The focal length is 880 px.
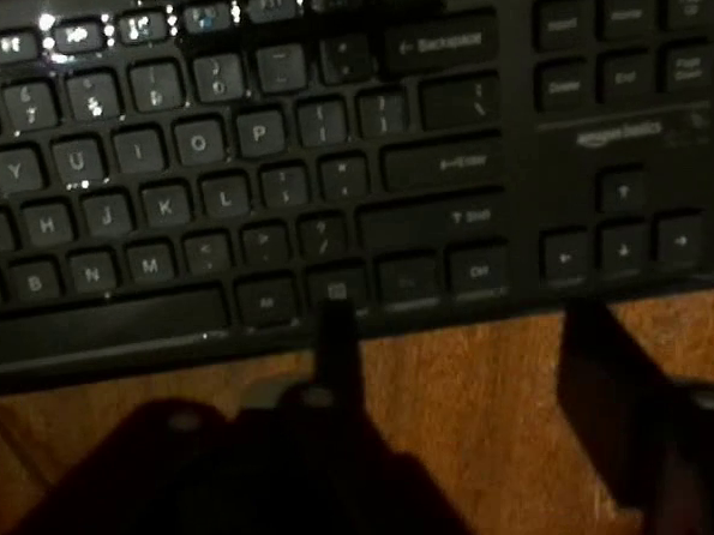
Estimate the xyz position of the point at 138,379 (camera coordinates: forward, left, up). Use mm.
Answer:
(316, 80, -41)

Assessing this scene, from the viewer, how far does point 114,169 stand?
269 mm

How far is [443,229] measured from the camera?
0.941 ft

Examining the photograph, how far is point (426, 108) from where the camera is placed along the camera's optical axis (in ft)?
0.881

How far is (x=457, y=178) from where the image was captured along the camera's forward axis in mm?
280

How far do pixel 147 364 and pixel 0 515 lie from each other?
9.6 cm

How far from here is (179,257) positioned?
0.930 feet

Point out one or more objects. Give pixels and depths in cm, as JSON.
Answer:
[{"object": "keyboard", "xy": [252, 140], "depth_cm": 26.6}]

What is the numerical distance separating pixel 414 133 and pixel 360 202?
1.09 inches

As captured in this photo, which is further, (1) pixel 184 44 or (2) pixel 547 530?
(2) pixel 547 530

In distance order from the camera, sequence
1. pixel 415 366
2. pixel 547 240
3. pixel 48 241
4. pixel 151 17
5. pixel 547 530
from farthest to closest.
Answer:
pixel 547 530, pixel 415 366, pixel 547 240, pixel 48 241, pixel 151 17

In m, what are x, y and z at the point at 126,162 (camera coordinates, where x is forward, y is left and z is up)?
(0.265, 0.071, 0.032)

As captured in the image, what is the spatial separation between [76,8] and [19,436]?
16.2 cm

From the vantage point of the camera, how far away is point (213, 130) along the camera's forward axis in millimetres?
263

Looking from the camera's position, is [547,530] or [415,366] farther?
[547,530]

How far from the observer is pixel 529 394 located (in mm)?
334

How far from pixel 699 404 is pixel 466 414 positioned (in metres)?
0.210

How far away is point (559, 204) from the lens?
0.952 feet
